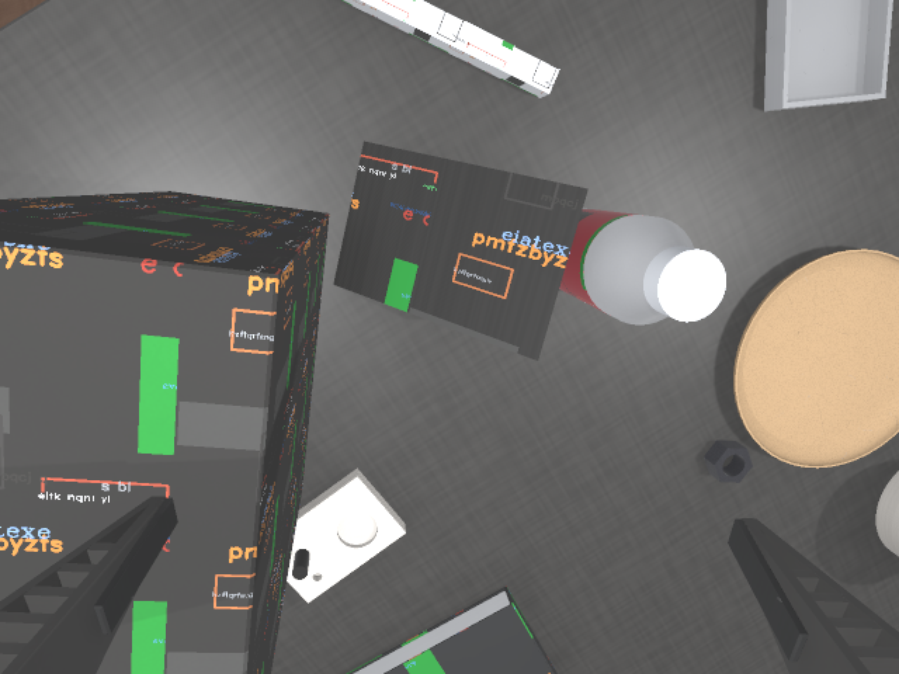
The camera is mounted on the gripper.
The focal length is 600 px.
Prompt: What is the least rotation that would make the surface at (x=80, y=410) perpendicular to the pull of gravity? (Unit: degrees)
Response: 0

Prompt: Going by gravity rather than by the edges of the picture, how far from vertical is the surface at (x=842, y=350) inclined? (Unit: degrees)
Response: 90

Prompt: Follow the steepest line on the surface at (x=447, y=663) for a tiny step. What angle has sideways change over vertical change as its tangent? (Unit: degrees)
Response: 90

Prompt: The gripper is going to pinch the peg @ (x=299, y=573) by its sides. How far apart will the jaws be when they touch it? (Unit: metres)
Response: 0.01

